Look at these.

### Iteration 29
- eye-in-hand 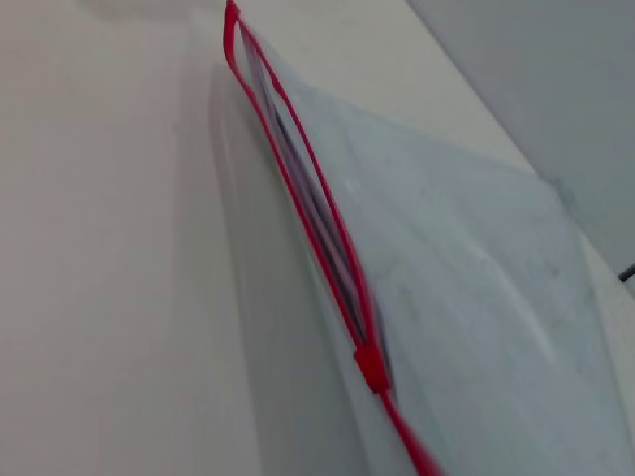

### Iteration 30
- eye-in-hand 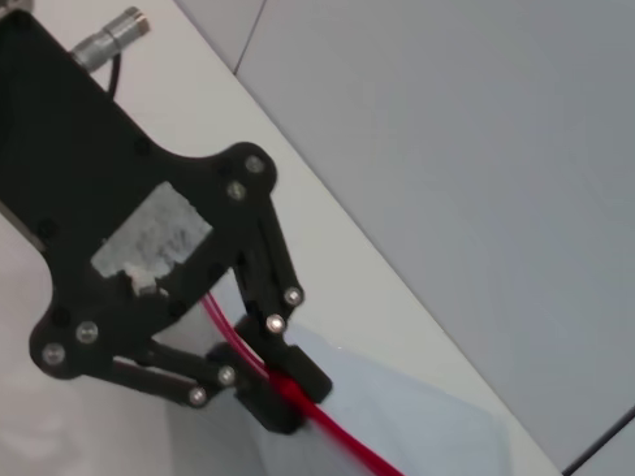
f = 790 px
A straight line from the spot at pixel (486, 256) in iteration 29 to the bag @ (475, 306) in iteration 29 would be 3.5 cm long.
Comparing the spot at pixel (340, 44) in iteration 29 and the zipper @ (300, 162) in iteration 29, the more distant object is the spot at pixel (340, 44) in iteration 29.

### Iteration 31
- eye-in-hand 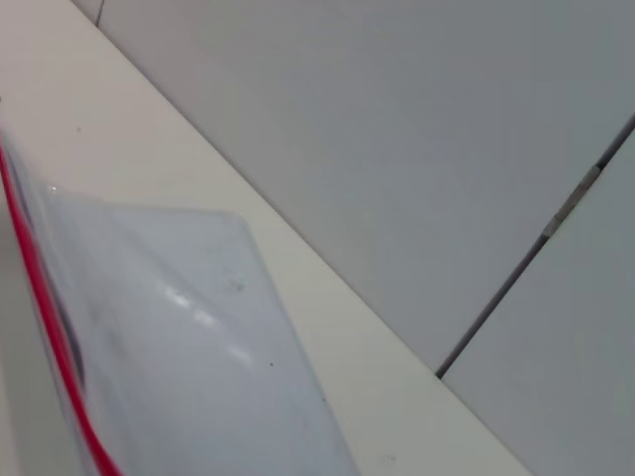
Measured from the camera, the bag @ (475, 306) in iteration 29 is 36.7 cm away.
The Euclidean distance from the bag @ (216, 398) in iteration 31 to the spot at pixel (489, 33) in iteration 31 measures 22.9 cm.
